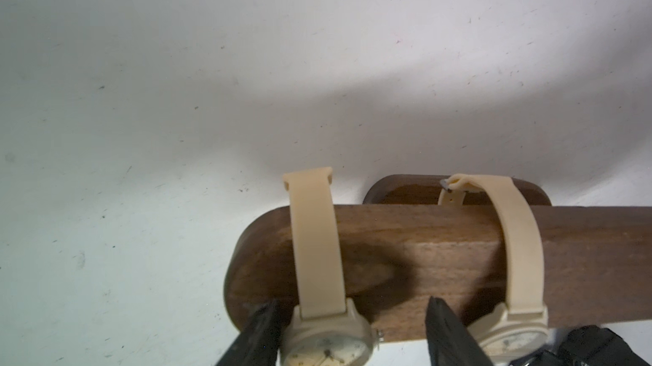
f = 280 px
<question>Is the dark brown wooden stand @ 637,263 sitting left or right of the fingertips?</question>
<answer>From what I can see, right.</answer>
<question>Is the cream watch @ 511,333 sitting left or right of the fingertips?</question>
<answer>From what I can see, right.</answer>
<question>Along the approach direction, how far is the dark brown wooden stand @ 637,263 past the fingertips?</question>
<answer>Close to 18 mm.</answer>
